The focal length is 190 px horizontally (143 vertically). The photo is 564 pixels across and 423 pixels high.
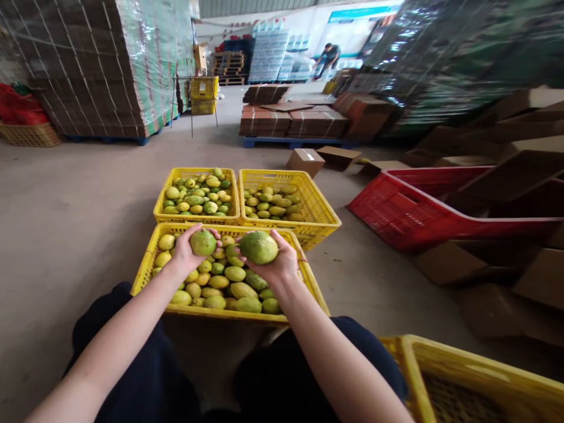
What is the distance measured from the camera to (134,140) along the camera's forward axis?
1.506 metres

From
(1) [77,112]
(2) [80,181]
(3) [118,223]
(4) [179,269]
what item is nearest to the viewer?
(4) [179,269]

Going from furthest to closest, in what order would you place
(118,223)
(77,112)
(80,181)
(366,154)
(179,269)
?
1. (366,154)
2. (77,112)
3. (80,181)
4. (118,223)
5. (179,269)

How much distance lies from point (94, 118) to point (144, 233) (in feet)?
5.554

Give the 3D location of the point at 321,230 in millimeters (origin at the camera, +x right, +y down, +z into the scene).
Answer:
(131, 100, 895)

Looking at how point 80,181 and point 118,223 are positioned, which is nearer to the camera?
point 118,223

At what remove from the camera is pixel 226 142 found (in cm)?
189.9

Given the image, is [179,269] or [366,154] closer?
[179,269]

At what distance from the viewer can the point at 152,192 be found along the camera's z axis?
0.978 m

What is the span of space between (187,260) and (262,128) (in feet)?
6.035

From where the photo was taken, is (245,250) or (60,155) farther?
(60,155)

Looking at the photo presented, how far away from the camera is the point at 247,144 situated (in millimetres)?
1800

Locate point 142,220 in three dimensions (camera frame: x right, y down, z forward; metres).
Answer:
(-0.709, 0.078, 0.831)

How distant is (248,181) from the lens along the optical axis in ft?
3.774

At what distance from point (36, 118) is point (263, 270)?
265.3 centimetres

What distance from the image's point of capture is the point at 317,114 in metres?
1.969

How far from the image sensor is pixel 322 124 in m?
1.967

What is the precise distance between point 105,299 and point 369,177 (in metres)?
1.978

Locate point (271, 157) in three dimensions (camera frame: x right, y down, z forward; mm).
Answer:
(-86, -643, 1827)

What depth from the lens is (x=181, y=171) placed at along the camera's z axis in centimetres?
92.2

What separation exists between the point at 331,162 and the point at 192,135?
4.636 feet

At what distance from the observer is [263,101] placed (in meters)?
2.175

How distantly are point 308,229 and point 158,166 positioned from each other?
124.5 cm
